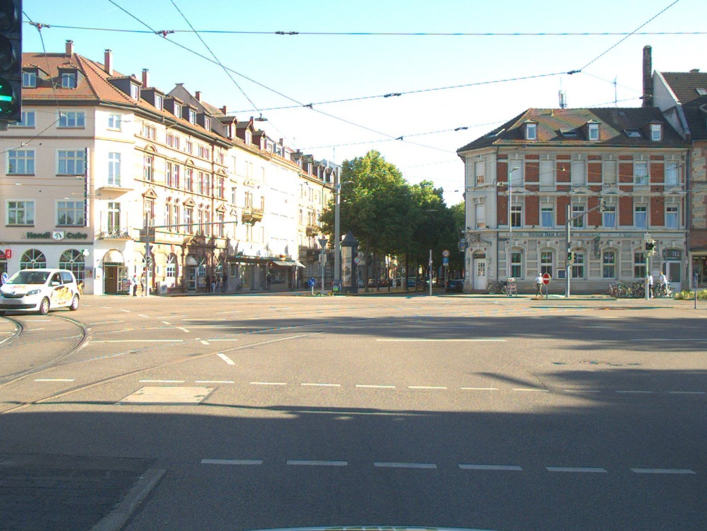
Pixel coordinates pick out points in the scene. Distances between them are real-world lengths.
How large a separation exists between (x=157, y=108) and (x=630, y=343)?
56.1 m

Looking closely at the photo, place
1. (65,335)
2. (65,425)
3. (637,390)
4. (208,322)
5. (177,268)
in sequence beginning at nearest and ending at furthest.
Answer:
(65,425) → (637,390) → (65,335) → (208,322) → (177,268)

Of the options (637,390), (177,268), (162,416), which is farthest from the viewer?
(177,268)

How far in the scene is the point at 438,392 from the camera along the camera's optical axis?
29.5 ft

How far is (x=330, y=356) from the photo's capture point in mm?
12269

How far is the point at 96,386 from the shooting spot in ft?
28.9

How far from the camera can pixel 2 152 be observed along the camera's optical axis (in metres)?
55.3

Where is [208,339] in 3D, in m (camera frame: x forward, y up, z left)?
(14.95, -1.47, 3.04)

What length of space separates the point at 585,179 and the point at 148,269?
116 feet

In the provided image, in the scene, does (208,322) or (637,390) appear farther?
(208,322)

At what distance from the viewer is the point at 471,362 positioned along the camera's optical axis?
11891 millimetres

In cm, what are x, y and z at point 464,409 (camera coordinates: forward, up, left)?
(792, -151, -123)

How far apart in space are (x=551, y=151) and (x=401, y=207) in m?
16.3

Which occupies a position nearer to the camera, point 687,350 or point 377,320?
point 687,350

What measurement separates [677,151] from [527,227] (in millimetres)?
13375

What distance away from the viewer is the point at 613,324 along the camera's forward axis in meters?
20.3

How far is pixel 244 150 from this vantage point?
78773mm

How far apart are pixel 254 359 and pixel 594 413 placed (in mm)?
5636

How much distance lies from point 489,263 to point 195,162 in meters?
29.6

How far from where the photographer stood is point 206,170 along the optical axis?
70.2 metres

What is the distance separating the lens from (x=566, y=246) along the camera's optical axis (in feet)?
170

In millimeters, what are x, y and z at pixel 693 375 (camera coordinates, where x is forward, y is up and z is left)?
(10842, -1586, -5135)

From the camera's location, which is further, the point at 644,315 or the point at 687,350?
the point at 644,315
